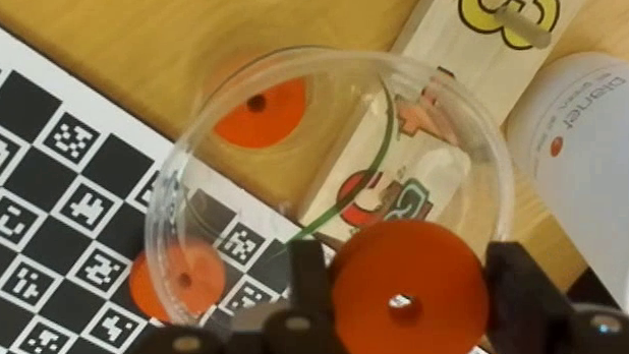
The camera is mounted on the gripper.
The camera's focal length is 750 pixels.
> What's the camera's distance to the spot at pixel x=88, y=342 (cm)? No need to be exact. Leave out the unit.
30
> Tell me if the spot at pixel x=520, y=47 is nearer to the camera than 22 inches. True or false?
true
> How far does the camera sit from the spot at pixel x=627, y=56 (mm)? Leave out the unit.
311
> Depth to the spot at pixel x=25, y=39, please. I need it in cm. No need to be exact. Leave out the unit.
25
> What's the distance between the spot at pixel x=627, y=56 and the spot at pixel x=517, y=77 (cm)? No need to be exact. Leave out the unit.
5
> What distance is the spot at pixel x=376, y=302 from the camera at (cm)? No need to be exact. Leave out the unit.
17
